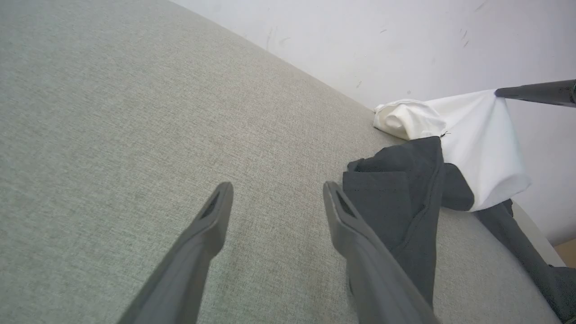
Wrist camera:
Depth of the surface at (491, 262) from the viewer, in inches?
About 10.1 inches.

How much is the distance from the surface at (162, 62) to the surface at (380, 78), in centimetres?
About 50.7 centimetres.

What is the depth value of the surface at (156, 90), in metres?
About 0.208 metres.

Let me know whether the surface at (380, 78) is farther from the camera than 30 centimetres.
Yes.

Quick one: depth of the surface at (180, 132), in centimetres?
About 18.9 centimetres.

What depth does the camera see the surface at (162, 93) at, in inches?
About 8.2 inches.

